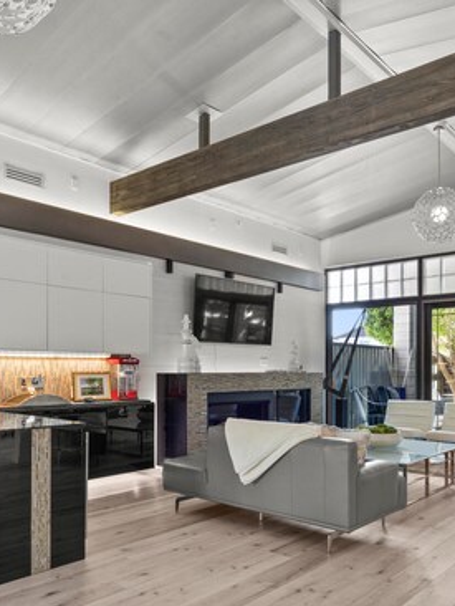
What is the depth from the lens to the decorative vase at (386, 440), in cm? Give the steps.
Edges: (368, 440), (401, 440)
Real span across the line of sight: about 31.1 cm
Span in pixels = 401 - 368 = 33 px
Focal length: about 540 px
Depth = focal length * real span / span in pixels = 540 * 31.1 / 33 = 508.9 cm
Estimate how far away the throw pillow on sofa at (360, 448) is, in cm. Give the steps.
Edges: (336, 429), (364, 462)
Real span across the line of sight: about 30.1 cm
Span in pixels = sqrt((364 - 336)^2 + (462 - 429)^2) = 43 px
Depth = focal length * real span / span in pixels = 540 * 30.1 / 43 = 378.0 cm
